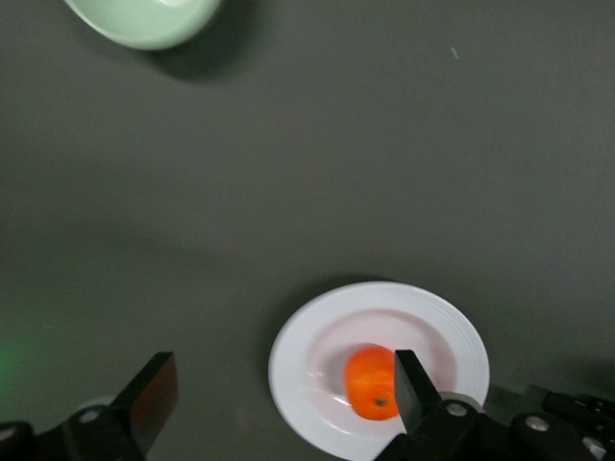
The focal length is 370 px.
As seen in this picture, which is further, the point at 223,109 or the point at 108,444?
the point at 223,109

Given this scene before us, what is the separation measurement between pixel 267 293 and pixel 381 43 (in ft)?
0.861

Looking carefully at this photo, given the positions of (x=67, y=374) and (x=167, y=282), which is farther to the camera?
(x=67, y=374)

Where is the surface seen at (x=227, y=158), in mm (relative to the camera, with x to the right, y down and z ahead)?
(-80, -73, 359)

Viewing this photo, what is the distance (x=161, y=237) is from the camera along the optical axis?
1.269 feet

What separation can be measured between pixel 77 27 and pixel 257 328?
338 mm

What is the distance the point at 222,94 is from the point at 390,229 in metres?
0.203

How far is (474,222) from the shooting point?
357mm

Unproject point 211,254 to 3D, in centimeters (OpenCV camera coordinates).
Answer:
(-10.3, 2.0, 38.8)

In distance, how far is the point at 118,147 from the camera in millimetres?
363

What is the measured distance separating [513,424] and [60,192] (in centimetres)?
43.1

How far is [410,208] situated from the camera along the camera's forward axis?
14.11 inches

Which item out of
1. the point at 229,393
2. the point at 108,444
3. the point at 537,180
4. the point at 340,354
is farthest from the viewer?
the point at 229,393

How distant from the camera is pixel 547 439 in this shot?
90mm

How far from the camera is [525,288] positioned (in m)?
0.372

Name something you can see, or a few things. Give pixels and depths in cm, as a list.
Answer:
- plate [317,360]: 39.5 cm

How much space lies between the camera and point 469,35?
1.025 ft

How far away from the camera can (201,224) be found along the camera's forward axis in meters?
0.379
